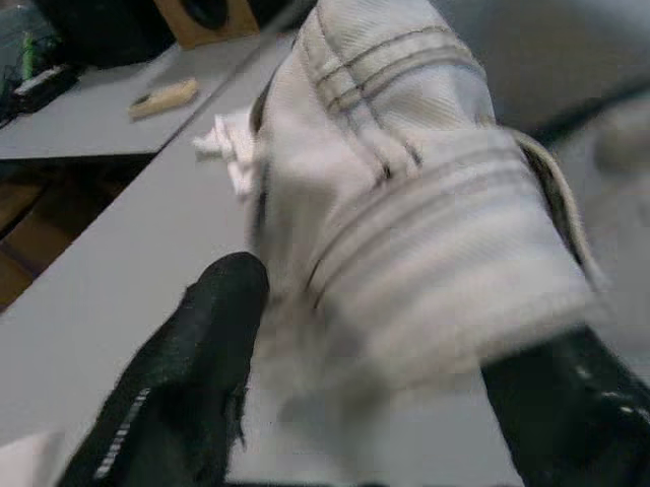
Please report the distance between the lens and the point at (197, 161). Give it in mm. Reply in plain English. The z-distance from the camera to the point at (197, 161) is 516 mm.
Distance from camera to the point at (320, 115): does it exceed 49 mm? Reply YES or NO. YES
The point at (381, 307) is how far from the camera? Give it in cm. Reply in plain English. The range from the camera to the point at (381, 307) is 8.1 cm.
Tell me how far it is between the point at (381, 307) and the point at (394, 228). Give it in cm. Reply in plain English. The point at (381, 307) and the point at (394, 228) sit about 1.6 cm from each other.
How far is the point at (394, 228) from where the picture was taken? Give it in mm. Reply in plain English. The depth of the point at (394, 228) is 83 mm.
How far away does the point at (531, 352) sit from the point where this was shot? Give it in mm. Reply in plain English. Seen from the camera, the point at (531, 352) lies at a depth of 64 mm.
